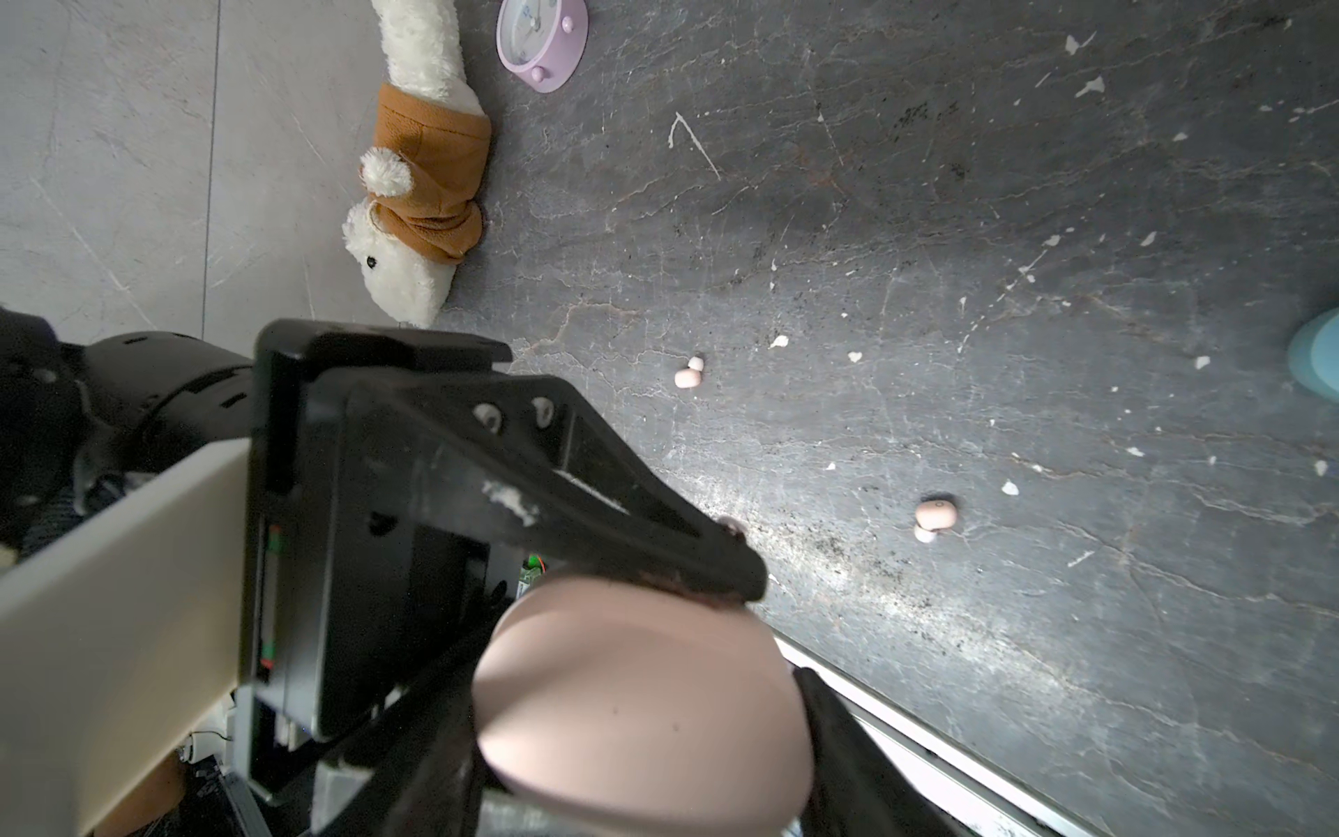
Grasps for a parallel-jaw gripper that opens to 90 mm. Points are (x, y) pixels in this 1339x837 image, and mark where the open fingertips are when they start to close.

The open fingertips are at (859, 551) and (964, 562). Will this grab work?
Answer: No

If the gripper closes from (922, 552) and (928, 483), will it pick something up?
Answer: Yes

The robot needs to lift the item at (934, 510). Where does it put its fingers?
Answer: [[903, 504], [967, 531]]

